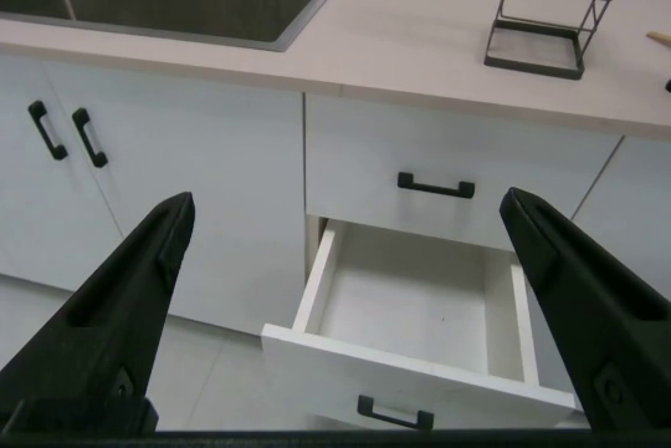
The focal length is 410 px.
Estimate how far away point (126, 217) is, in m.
0.77
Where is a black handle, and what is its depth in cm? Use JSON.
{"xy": [81, 118], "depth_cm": 61.2}
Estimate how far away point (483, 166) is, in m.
0.52
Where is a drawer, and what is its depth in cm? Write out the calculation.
Location: (377, 141)
Endpoints: (306, 157), (584, 195)
Size in pixels = √((584 - 306)² + (195 - 157)²) = 281 px
Actual size ≈ 37.0 cm
Distance from the camera = focal length · actual size / size in pixels = 410 · 37.0 / 281 = 54.0 cm
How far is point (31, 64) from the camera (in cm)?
57.7
